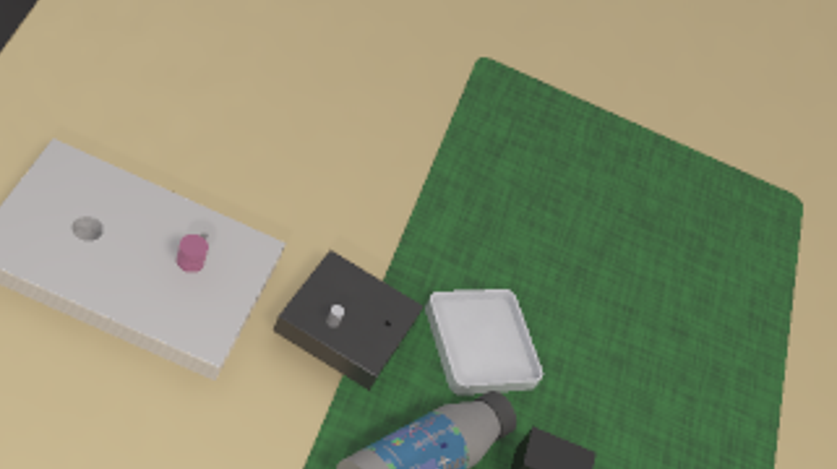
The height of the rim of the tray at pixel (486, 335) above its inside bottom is 0.4 inches.
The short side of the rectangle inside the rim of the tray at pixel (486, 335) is 2.5 inches.
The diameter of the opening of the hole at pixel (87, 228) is 0.8 inches.
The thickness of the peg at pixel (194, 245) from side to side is 0.7 inches.
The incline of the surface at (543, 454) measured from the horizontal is 1°.
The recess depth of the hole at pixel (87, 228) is 0.6 inches.
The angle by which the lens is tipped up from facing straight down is 43°.
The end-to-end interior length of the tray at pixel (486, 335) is 2.9 inches.
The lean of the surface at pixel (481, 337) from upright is 90°.
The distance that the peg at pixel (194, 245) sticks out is 0.7 inches.
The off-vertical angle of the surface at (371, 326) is 89°.
